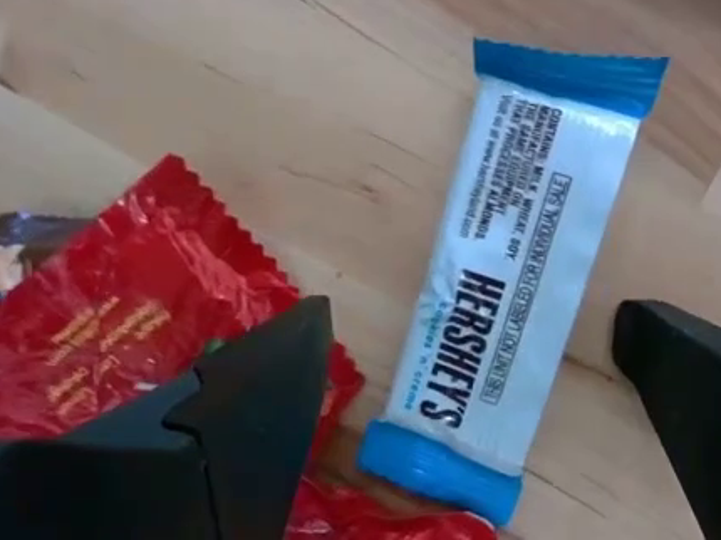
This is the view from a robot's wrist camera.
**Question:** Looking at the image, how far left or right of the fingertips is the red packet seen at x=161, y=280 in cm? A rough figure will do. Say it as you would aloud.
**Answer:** Left: seven centimetres

